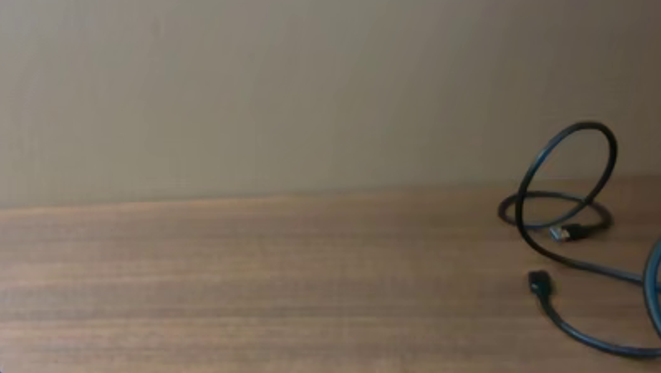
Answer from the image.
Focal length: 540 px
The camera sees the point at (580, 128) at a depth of 59.5 centimeters.
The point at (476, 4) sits 56.8 centimeters from the camera.
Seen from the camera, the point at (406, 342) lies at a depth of 38.8 centimeters.
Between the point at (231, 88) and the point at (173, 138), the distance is 8.9 centimeters.
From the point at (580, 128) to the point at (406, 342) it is 33.7 centimeters.
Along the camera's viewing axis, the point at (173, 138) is 59.9 centimeters out.
